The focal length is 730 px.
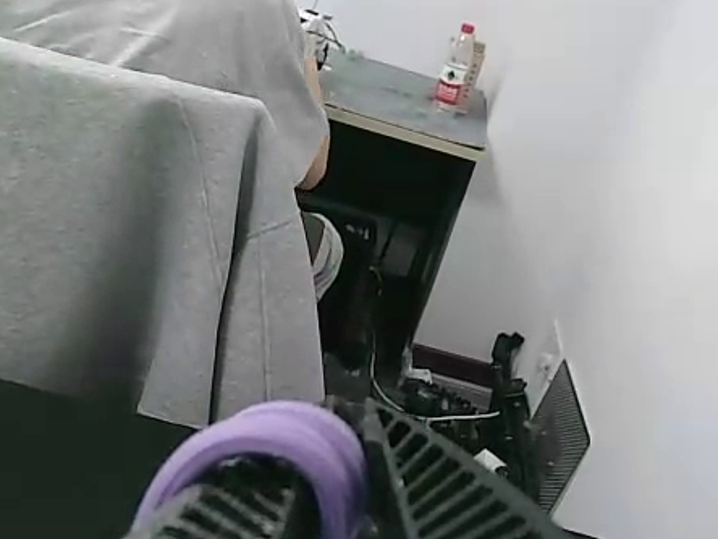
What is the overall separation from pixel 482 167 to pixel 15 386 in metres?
1.404

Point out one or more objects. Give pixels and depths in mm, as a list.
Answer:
- strap [329,450]: 114 mm

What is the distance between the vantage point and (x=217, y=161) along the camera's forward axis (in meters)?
0.673

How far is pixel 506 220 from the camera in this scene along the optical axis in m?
1.857

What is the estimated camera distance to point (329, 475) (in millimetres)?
111

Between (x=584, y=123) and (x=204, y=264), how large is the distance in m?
1.270

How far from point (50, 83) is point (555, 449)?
1.154 metres

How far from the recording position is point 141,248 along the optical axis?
0.711m

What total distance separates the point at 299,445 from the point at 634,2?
1.722 metres

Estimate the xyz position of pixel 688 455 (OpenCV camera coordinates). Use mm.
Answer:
(437, 247, 949)

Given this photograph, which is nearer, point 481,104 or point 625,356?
point 625,356

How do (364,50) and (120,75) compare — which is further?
(364,50)

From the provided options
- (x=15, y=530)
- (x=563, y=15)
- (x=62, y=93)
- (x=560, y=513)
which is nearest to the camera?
(x=15, y=530)

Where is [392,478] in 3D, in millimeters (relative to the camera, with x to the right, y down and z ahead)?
(5, 32, 111)

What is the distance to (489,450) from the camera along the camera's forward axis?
5.345 ft

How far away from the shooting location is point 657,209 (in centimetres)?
128.2

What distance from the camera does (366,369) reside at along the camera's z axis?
2.006 metres

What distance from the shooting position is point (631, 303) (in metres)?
1.284
